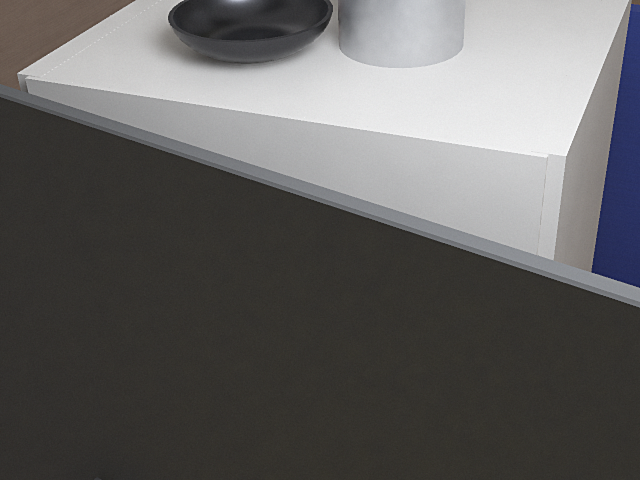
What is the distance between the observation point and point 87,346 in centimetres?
43.2

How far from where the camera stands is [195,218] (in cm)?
34.1

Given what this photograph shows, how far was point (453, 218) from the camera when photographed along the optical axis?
0.505 metres

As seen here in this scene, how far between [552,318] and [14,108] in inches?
8.97

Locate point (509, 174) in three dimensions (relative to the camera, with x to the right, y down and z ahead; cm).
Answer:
(9.6, -3.3, 47.8)

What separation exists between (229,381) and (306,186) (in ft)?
0.355

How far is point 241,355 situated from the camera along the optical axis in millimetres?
365

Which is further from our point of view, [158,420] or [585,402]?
[158,420]

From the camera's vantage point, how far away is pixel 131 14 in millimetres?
656

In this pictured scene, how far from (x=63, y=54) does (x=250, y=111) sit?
154 millimetres

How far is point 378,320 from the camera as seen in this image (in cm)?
31.0

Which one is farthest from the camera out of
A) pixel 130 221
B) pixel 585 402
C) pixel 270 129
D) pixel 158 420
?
pixel 270 129

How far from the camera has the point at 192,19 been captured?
1.983 feet

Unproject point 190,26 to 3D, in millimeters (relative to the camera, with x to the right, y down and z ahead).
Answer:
(-82, -136, 599)

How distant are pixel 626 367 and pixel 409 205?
25.9cm

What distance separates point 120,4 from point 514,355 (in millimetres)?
4086

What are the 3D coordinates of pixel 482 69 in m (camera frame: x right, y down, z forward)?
(0.096, -0.101, 0.557)

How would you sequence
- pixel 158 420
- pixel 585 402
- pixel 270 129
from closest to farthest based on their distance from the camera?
pixel 585 402 < pixel 158 420 < pixel 270 129

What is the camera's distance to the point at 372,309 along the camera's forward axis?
1.016 feet

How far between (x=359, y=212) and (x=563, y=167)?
0.208 metres

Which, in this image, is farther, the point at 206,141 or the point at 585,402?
the point at 206,141

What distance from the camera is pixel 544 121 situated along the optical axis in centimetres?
49.8

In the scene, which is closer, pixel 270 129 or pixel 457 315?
pixel 457 315
